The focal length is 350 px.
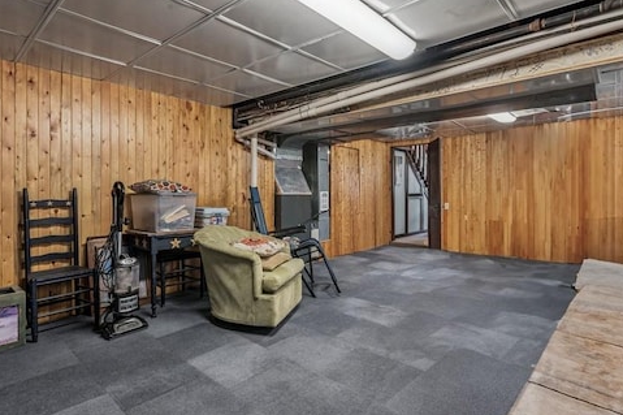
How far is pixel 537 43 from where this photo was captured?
2.39 metres

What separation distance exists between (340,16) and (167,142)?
2799 millimetres

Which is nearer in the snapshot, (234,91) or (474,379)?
(474,379)

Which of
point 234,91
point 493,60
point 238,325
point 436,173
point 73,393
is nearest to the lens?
point 73,393

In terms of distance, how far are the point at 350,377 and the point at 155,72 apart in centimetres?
313

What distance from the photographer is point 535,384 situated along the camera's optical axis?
1.07m

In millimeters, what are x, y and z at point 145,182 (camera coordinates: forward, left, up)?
(3532, 1702, 253)

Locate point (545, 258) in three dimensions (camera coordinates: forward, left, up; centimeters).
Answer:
(623, -398, -86)

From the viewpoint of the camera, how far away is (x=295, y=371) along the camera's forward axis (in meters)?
2.40

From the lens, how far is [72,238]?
3335 mm

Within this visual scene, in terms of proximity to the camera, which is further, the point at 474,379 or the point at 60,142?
the point at 60,142

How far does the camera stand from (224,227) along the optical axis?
147 inches

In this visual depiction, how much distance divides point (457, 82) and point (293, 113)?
1.76m

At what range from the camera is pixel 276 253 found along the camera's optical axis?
11.1 feet

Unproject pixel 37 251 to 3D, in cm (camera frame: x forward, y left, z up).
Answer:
(319, 255, -41)

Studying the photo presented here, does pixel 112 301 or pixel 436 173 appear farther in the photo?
pixel 436 173

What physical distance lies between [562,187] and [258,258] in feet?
18.3

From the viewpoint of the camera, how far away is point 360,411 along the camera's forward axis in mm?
1988

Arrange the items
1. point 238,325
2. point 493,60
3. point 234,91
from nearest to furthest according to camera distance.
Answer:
point 493,60 < point 238,325 < point 234,91

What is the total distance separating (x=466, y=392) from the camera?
2.20 m

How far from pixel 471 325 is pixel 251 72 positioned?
3.09 metres

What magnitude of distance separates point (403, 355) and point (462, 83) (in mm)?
2228

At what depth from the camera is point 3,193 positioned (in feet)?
9.82
